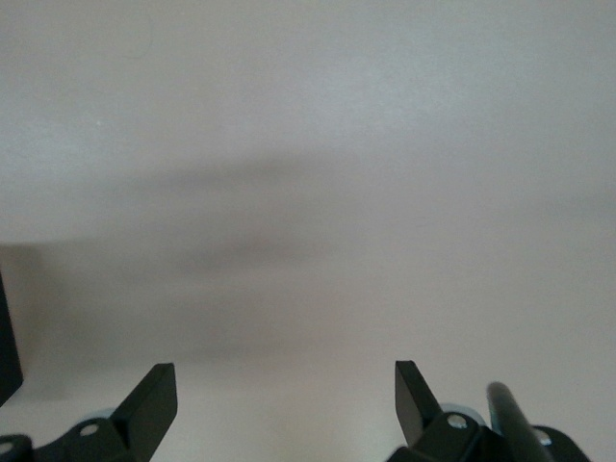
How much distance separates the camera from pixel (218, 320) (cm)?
~53.8 centimetres
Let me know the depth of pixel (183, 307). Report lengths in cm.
~53.4 centimetres
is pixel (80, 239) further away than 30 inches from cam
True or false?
false
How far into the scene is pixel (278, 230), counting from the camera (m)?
~0.500 metres
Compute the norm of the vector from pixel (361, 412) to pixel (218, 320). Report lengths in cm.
~26.2 centimetres
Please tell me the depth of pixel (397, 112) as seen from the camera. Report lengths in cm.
~45.5 centimetres
